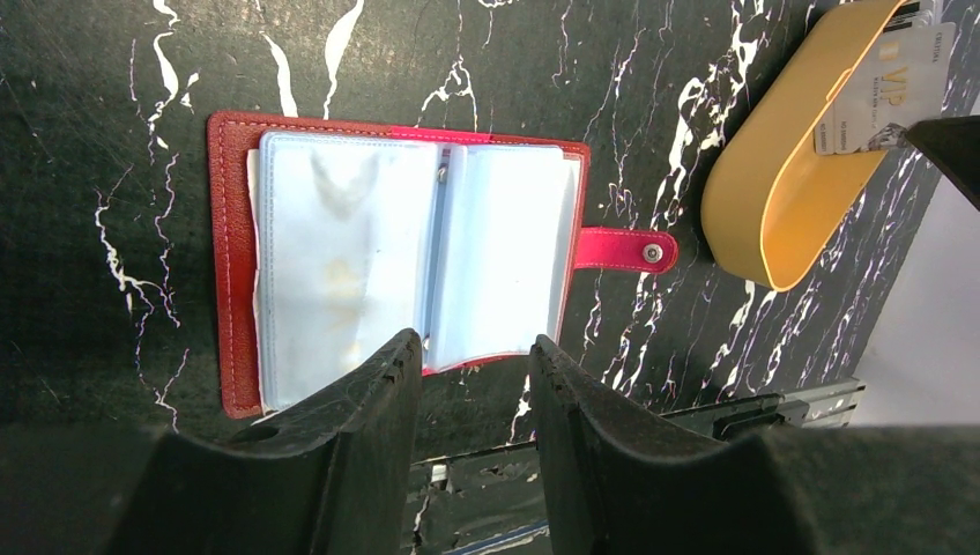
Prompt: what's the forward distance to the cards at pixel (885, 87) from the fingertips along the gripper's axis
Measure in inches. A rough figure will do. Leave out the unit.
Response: 8

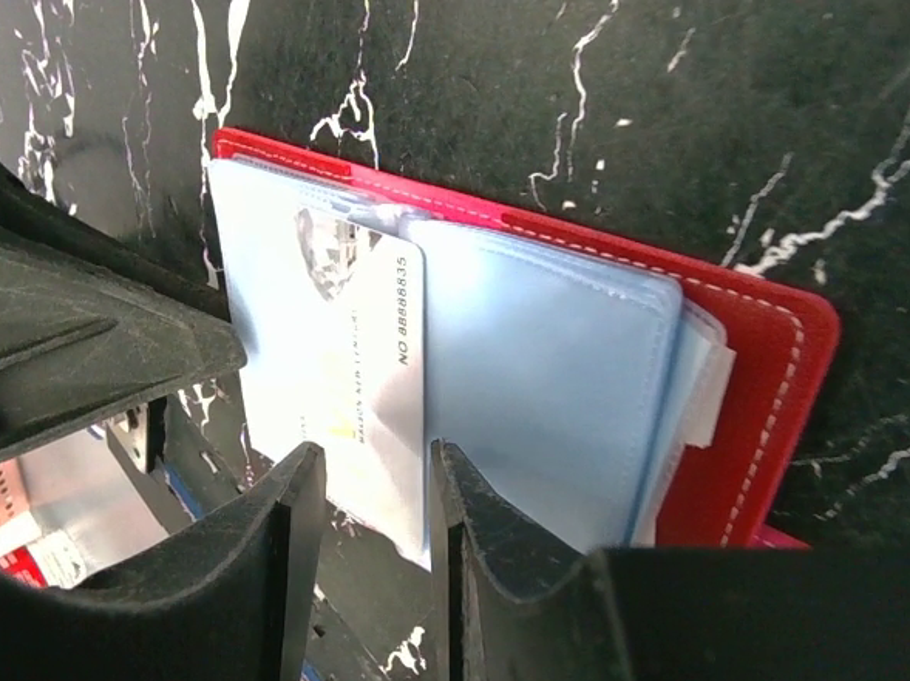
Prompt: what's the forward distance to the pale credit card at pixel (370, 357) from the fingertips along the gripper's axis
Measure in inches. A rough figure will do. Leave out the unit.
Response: 1

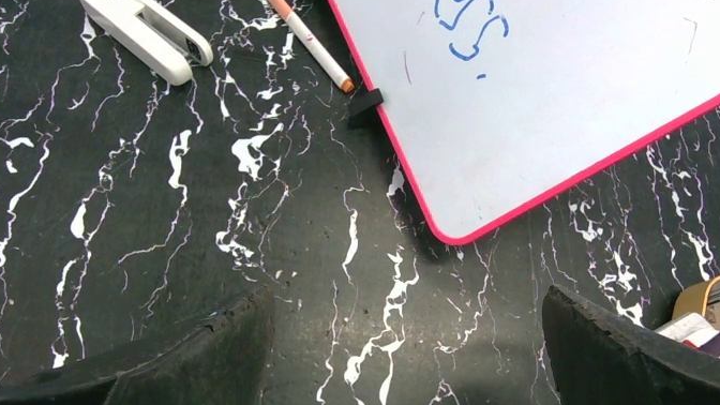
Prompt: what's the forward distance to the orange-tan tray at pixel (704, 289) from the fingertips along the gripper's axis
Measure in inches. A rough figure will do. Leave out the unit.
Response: 6

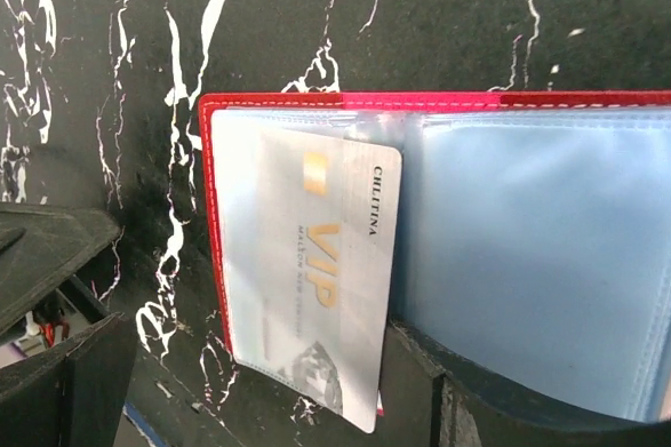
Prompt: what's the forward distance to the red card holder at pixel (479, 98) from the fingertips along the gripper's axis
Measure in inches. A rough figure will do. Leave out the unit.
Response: 1

